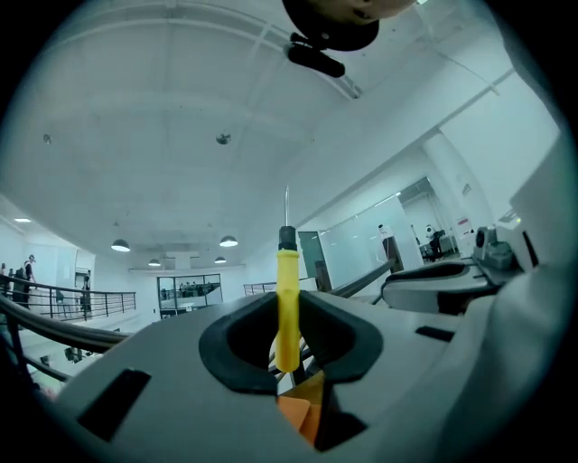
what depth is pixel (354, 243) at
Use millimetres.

3587 millimetres or so.

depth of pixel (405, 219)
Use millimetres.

It's about 2537 millimetres away.

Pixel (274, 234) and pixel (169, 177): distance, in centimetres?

278.1 centimetres or so.

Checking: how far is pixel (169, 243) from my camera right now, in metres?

About 4.258 metres from the camera.

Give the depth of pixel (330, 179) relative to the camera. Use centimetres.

That's 205.8 centimetres.

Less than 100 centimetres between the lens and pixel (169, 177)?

No.

